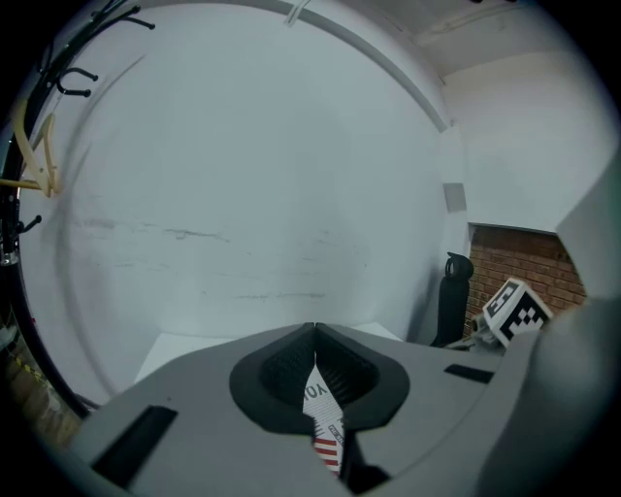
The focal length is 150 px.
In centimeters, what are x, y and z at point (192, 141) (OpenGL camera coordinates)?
(-29.4, 26.5, -25.0)

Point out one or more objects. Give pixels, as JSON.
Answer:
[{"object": "book", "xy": [325, 427]}]

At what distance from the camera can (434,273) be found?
872mm

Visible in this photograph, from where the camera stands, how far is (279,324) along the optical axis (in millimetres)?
415

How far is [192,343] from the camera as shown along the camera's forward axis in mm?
282

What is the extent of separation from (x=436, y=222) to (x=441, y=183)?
0.981 ft

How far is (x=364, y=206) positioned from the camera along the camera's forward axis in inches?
19.33

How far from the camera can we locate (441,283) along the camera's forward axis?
2.127 feet

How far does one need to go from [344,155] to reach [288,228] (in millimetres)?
307

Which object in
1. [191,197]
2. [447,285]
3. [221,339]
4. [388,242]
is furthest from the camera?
[447,285]

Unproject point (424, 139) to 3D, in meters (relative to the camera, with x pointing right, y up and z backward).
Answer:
(0.690, 0.681, -0.649)

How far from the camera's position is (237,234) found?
1.103 feet

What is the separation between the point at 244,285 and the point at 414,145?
1.017 metres

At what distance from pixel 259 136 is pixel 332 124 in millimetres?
244

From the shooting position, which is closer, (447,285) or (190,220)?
(190,220)

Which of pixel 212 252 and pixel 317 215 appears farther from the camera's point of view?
pixel 317 215

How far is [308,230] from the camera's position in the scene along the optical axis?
0.414 meters

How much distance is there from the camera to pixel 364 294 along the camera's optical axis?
553 mm
